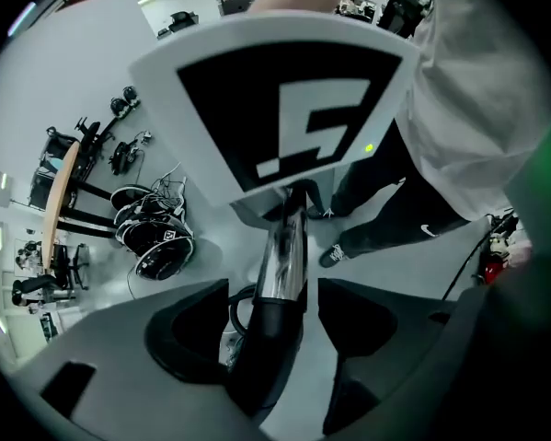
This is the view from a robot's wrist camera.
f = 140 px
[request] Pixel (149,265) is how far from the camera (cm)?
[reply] 53 cm.
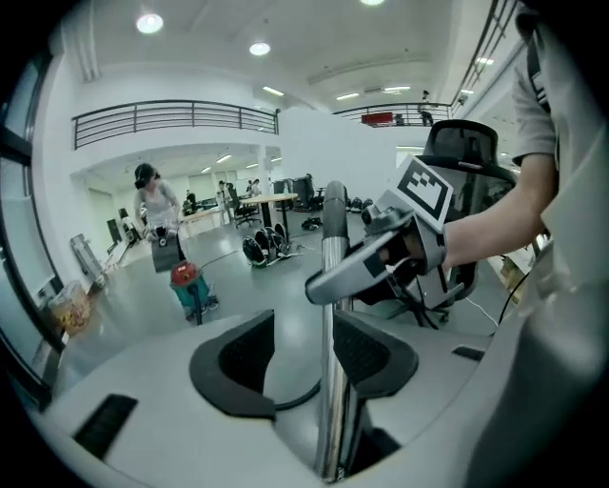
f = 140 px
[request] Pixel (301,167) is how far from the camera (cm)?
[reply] 462 cm.
